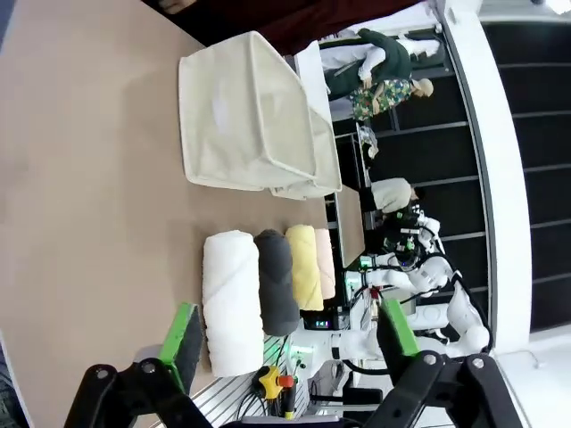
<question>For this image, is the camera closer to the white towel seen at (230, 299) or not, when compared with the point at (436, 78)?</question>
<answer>yes</answer>
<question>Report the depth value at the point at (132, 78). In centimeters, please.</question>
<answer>It's 37.2 centimeters away.</answer>
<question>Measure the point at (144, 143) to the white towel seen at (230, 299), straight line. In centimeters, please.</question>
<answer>It comes to 24.1 centimeters.</answer>
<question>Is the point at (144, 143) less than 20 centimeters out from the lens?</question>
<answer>no</answer>
